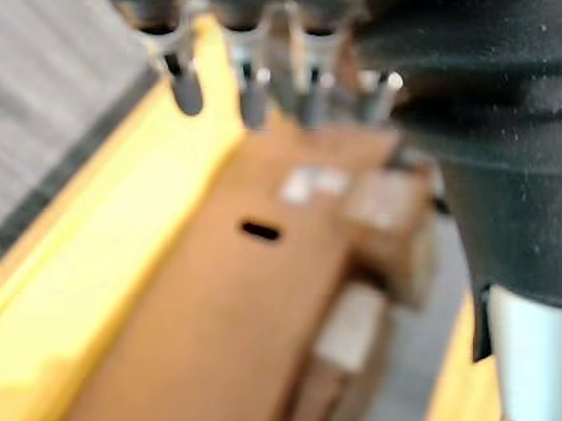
what depth is the surface at x=155, y=164 at
Report lengths in cm. Leave out the unit.
=> 56.0
Length of the straight line joining the surface at x=155, y=164 and the brown box at x=224, y=346, in cm? Leave out the unit.
=> 27.1
Depth of the brown box at x=224, y=346 from the viewer, in cm? Leave out the unit.
=> 48.7
What's the range from the camera to the surface at x=65, y=332, in cm? Leave out the unit.
=> 49.3
How far back from the lens is the surface at x=508, y=359, in cm? Leave out the unit.
=> 10.5
